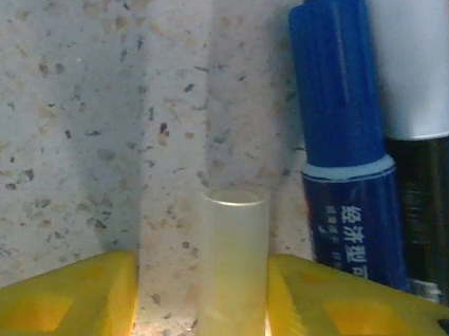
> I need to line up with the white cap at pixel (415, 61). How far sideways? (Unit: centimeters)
4.2 centimeters right
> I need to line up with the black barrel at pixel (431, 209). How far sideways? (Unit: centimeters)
4.8 centimeters right
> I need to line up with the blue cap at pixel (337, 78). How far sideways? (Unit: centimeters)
2.6 centimeters right
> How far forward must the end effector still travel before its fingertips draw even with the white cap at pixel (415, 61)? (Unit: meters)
0.011 meters
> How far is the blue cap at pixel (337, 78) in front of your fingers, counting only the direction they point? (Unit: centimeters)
0.7 centimeters
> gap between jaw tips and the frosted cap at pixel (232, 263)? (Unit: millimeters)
9 millimeters
